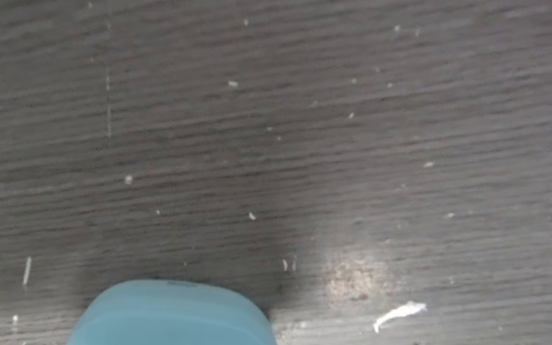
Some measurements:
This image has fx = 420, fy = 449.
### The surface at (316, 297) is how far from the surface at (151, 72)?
76 mm

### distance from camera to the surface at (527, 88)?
120 mm

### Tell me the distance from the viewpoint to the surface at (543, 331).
137 mm

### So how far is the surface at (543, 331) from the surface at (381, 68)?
90 mm

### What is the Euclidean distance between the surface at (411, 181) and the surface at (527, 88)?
34 mm

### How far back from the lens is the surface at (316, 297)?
126 mm

